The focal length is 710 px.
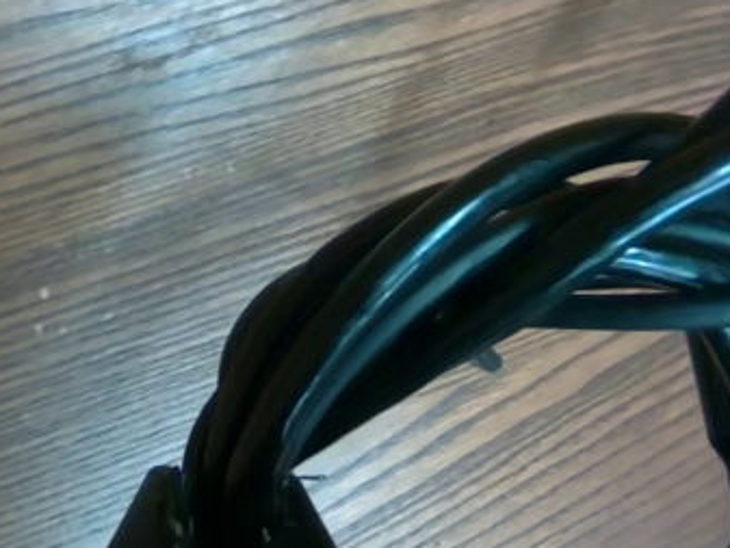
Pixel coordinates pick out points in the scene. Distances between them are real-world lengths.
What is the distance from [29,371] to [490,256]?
155 millimetres

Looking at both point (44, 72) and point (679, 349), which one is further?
point (679, 349)

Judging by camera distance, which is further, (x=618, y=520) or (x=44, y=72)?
(x=618, y=520)

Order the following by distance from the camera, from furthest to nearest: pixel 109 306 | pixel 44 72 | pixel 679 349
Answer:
1. pixel 679 349
2. pixel 109 306
3. pixel 44 72

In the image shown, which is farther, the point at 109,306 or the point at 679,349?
the point at 679,349

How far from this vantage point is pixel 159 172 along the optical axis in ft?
0.639

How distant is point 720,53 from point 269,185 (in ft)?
0.532

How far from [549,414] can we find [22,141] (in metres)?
0.200

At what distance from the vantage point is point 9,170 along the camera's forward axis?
0.179m

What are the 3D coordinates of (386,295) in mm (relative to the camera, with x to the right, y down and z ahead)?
(2, 3, 88)

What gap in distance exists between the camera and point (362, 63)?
0.693 feet

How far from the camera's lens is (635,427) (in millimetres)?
283

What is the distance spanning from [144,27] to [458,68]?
96 mm

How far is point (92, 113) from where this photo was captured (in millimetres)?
184

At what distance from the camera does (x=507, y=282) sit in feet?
0.299

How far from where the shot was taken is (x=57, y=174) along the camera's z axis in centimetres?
18.4

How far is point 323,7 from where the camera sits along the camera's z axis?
20.3 cm

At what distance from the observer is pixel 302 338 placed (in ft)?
0.295

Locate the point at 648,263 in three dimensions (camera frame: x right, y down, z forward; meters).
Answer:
(0.034, -0.001, 0.094)

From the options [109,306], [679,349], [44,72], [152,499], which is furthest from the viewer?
[679,349]

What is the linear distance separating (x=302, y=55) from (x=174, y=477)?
0.486ft

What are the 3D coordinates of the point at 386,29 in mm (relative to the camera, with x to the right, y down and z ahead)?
(6, -73, 212)

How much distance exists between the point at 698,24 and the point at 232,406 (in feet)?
0.747
